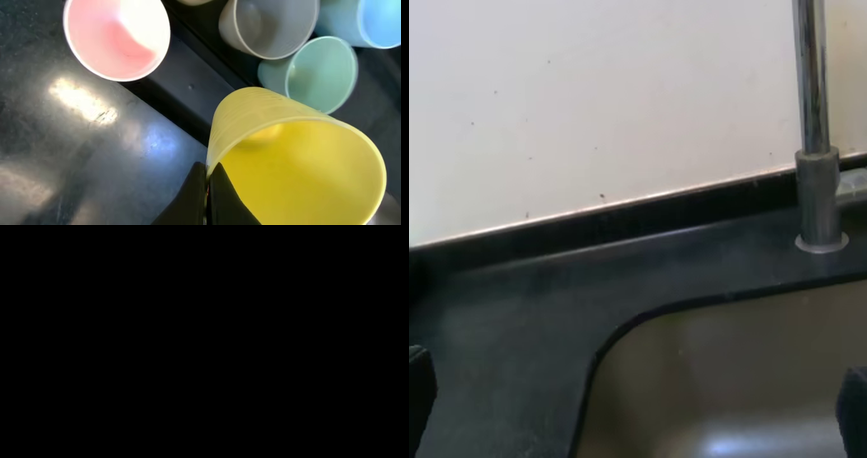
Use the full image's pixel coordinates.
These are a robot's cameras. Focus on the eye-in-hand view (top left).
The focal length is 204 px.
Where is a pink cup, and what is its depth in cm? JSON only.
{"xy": [117, 37], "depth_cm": 21.7}
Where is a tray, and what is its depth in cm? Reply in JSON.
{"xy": [187, 107], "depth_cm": 26.6}
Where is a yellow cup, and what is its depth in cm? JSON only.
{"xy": [294, 163], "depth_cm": 14.0}
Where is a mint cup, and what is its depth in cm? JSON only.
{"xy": [316, 74], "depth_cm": 23.7}
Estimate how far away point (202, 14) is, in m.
0.25
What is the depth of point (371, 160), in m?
0.10
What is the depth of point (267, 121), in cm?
8.1
